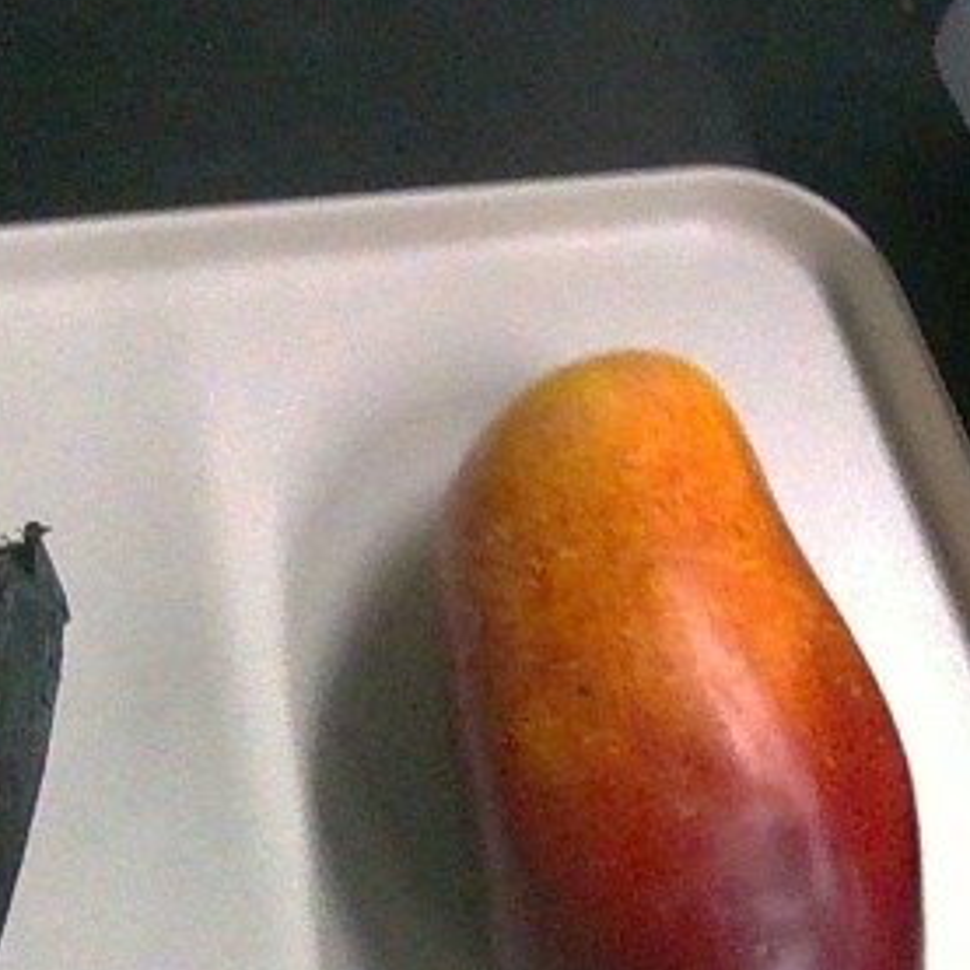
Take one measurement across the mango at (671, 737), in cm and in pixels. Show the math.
Physical size ~ 5.5 cm
Endpoints: (473, 775), (882, 697)
Size in the image = sqrt((882 - 473)**2 + (775 - 697)**2) = 416 px
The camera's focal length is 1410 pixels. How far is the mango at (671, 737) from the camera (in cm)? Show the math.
Depth = focal length * physical size / size in the image = 1410 * 5.5 / 416 = 18.6 cm
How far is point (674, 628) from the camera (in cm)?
18.4
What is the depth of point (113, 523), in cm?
24.2
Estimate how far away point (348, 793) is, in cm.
21.9
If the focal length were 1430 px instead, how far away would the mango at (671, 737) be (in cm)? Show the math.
Depth = focal length * physical size / size in the image = 1430 * 5.5 / 416 = 18.9 cm
